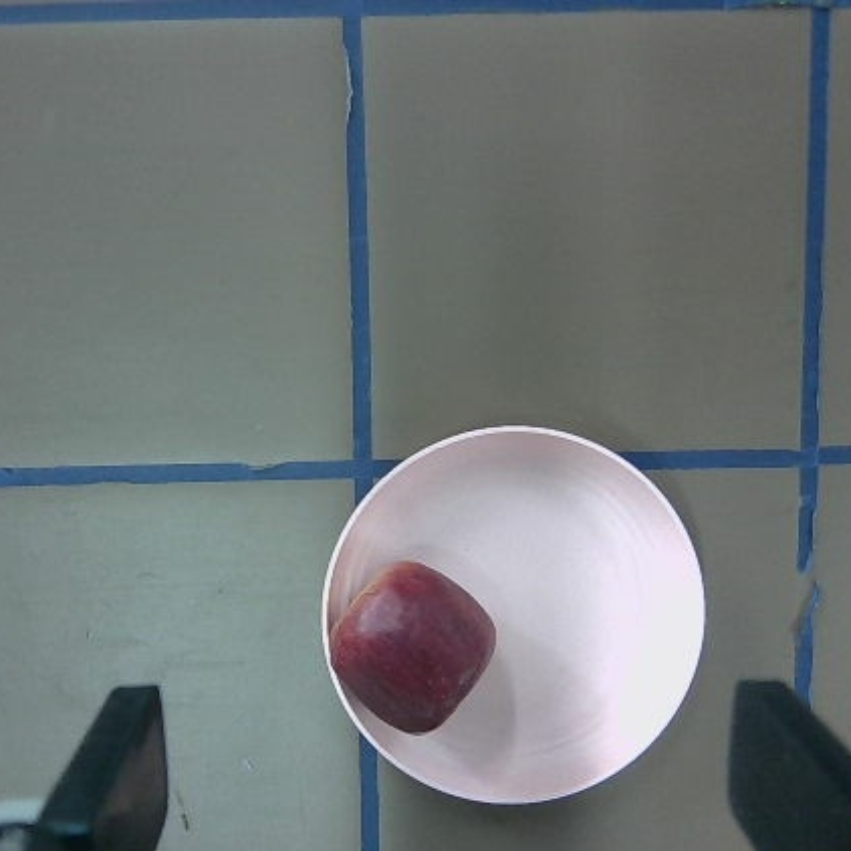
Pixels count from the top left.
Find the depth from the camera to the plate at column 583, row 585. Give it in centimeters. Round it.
Depth: 51 cm.

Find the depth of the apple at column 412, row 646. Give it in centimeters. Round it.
Depth: 43 cm.

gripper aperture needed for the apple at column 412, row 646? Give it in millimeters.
That'd be about 70 mm.

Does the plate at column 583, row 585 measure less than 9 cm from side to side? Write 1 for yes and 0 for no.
0

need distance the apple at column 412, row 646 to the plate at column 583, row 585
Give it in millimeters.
About 121 mm apart.

